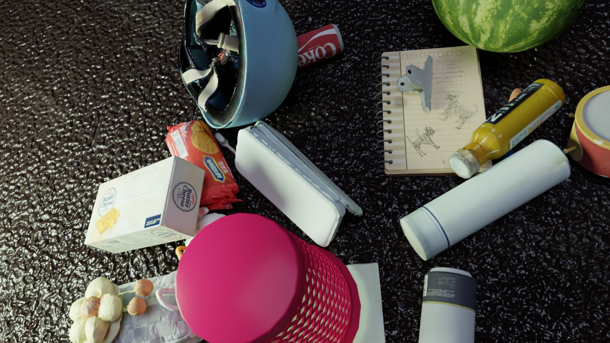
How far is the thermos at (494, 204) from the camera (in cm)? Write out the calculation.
Edges: (409, 242), (563, 152)
Real size across the view: about 24.5 cm
Size in pixels = sqrt((563 - 409)^2 + (242 - 152)^2) = 178 px
Focal length: about 440 px
Depth = focal length * real size / size in pixels = 440 * 24.5 / 178 = 60.6 cm
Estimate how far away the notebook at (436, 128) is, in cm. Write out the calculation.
Edges: (432, 48), (432, 175)
Real size across the view: about 20.1 cm
Size in pixels = 175 - 48 = 127 px
Depth = focal length * real size / size in pixels = 440 * 20.1 / 127 = 69.6 cm
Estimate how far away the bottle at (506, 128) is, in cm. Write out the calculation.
Edges: (454, 172), (557, 85)
Real size across the view: about 19.3 cm
Size in pixels = sqrt((557 - 454)^2 + (172 - 85)^2) = 135 px
Depth = focal length * real size / size in pixels = 440 * 19.3 / 135 = 62.9 cm
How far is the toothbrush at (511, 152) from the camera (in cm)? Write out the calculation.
Edges: (516, 88), (506, 157)
Real size across the view: about 10.6 cm
Size in pixels = sqrt((516 - 506)^2 + (157 - 88)^2) = 70 px
Depth = focal length * real size / size in pixels = 440 * 10.6 / 70 = 66.6 cm
